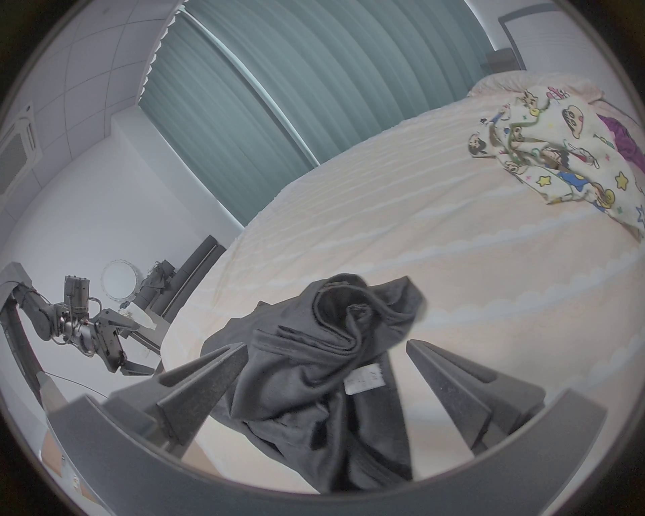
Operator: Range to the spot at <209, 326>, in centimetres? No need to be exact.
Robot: 37 cm
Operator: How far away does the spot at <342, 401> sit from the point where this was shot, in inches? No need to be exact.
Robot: 4 in
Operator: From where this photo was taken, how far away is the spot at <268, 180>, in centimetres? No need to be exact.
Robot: 179 cm
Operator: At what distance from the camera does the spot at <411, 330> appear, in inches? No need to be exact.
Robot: 5 in
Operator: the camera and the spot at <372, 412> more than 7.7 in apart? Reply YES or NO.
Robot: NO
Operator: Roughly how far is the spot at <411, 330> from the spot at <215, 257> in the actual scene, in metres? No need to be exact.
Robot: 2.41 m
